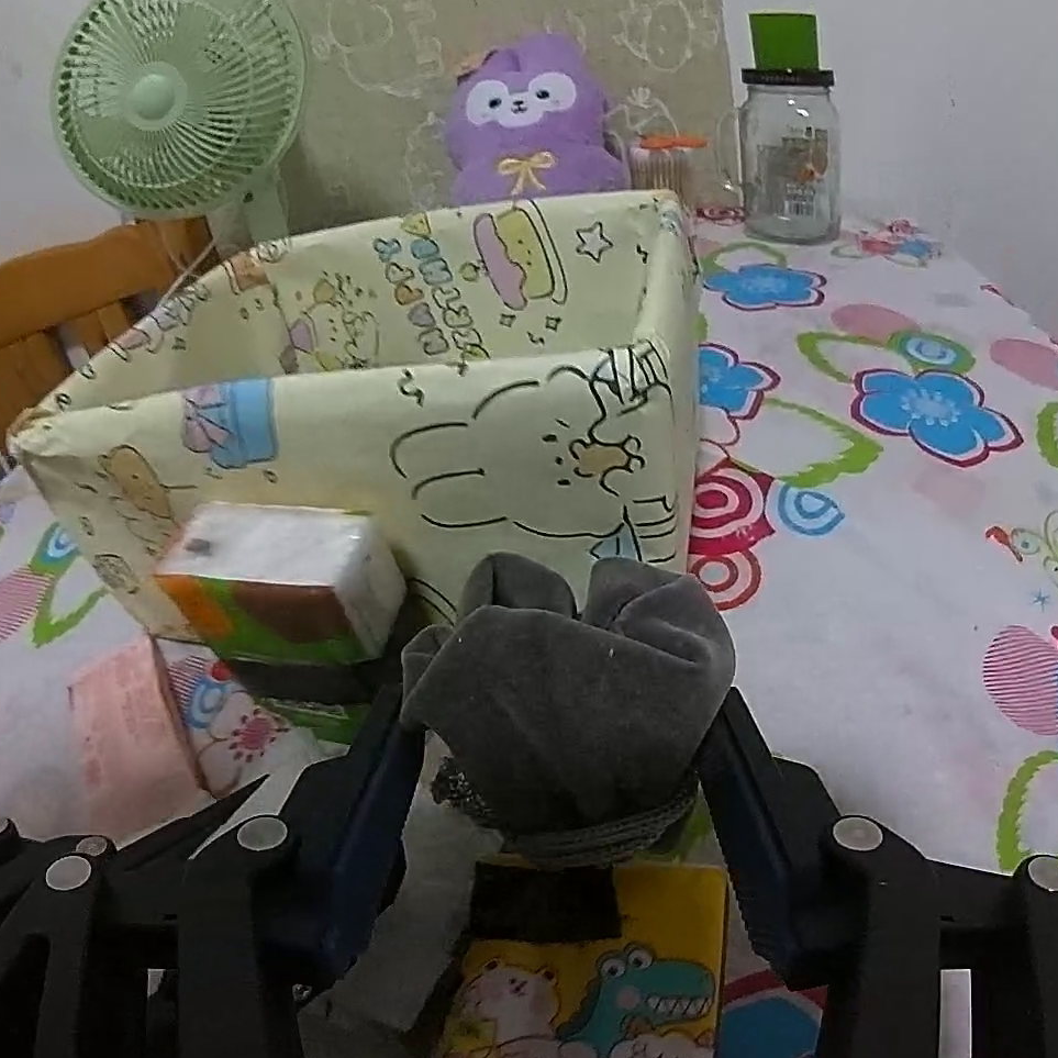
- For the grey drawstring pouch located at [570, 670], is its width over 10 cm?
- no
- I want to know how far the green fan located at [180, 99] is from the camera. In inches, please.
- 13.6 in
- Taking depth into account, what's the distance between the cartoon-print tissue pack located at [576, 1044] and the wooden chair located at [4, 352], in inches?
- 40.7 in
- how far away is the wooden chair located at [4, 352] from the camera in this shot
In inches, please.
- 27.0 in
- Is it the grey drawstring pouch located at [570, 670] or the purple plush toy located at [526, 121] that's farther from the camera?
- the purple plush toy
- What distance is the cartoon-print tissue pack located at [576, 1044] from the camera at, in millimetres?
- 93 mm
